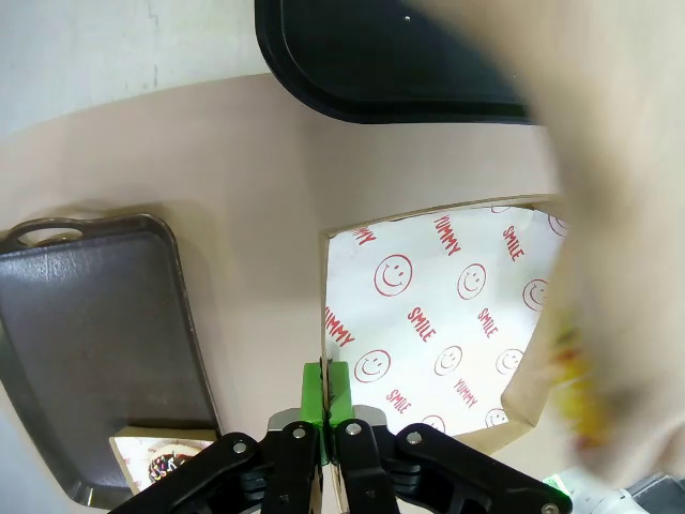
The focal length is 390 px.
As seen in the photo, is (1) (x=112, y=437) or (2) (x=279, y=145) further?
(1) (x=112, y=437)

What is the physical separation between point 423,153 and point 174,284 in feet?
0.842

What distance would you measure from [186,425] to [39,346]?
0.196 m

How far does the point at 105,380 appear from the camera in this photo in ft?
1.167

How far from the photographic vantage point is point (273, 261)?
34.6 cm

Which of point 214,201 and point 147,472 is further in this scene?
point 147,472

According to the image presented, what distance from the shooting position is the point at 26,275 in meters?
0.313

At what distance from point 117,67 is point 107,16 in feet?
0.187

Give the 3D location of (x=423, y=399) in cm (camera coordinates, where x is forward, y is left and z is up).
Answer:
(17.3, -3.9, -6.5)

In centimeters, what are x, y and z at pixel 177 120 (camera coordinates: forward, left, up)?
(29.9, 14.2, 12.2)

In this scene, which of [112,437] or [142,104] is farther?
[112,437]

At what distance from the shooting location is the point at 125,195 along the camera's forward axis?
310mm

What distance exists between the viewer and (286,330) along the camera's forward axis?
36.6cm

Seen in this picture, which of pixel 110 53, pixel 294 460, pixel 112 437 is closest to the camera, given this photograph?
pixel 294 460

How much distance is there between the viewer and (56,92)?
27.1cm

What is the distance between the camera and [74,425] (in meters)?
0.370

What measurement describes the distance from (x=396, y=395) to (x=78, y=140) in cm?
34.1

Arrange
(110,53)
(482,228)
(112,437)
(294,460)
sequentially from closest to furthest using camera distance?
(294,460) → (482,228) → (110,53) → (112,437)

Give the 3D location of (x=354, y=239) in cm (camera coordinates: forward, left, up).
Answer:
(13.9, -0.5, 0.8)

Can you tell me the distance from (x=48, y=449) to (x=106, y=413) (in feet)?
0.461

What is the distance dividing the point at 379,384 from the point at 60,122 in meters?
0.357

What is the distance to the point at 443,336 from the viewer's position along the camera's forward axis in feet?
0.540

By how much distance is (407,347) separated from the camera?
0.531 feet
